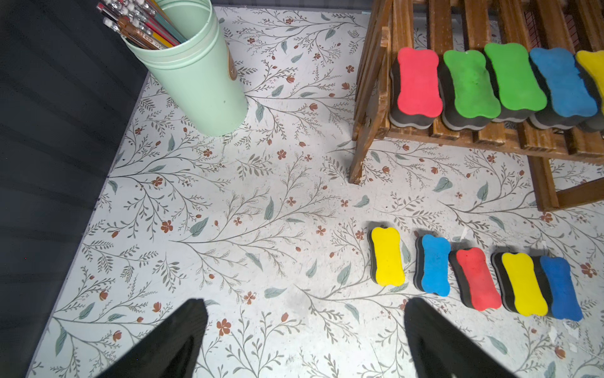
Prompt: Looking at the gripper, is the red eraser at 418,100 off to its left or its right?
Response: right

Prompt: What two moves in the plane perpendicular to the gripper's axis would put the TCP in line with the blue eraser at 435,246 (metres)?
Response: 0.182 metres to the right; 0.107 metres down

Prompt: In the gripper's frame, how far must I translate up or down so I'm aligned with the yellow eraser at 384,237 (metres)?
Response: 0.100 metres down

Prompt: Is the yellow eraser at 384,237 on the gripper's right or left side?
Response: right

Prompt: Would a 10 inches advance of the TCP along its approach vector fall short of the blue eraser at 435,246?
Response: no

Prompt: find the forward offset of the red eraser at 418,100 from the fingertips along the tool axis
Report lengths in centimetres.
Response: 13.0 centimetres

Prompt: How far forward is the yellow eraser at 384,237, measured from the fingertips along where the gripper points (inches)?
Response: 6.7 inches

